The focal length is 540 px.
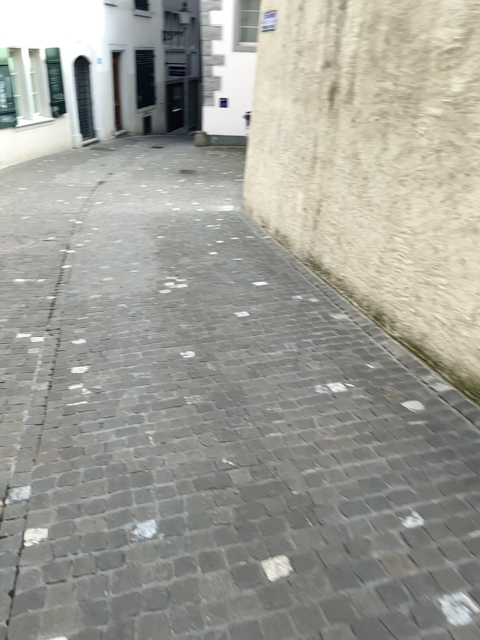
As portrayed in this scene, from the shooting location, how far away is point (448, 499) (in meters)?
2.20

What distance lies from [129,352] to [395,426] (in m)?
1.86

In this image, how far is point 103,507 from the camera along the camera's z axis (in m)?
2.20

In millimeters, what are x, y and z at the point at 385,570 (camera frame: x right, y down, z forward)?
(496, 857, 1851)

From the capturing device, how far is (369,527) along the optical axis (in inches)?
80.6

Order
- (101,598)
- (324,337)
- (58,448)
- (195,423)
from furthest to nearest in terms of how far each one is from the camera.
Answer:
(324,337) → (195,423) → (58,448) → (101,598)

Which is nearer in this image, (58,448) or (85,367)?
(58,448)

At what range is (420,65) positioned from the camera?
336 cm

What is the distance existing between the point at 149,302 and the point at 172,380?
59.5 inches

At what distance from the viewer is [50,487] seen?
2334mm

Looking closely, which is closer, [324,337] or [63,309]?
[324,337]

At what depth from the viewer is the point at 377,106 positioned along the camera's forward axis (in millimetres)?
3991

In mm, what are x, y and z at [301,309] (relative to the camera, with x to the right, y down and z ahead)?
(508, -86, 4441)

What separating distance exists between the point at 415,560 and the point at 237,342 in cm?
215

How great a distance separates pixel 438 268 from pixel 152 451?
6.44 feet

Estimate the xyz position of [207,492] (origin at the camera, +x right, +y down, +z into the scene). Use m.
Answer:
(-0.14, 0.72, 2.27)

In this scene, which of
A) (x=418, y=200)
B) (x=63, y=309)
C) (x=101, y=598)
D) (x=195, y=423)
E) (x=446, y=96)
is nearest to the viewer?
(x=101, y=598)

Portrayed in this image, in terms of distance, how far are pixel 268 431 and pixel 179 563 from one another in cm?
93

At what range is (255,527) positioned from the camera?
2.07 metres

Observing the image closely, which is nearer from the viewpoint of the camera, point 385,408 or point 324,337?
point 385,408

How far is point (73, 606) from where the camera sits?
1.74m

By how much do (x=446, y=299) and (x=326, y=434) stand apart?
1.12m

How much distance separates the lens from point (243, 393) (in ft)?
10.2
